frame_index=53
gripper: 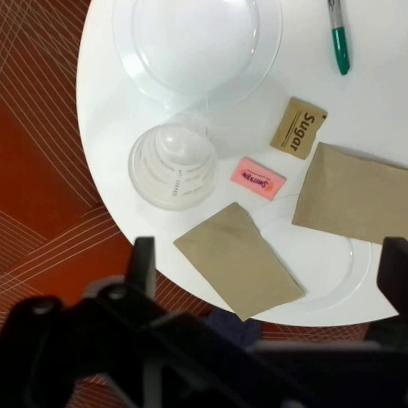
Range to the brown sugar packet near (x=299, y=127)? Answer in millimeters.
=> 494 millimetres
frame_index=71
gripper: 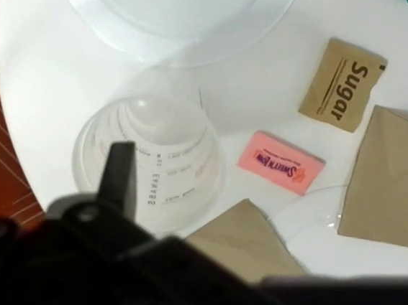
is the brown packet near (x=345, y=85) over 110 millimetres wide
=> nope
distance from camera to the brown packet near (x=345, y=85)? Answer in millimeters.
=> 400 millimetres
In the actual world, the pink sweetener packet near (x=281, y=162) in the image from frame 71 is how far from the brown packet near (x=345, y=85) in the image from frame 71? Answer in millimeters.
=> 80 millimetres
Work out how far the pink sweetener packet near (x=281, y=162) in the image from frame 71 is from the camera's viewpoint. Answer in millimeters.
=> 425 millimetres
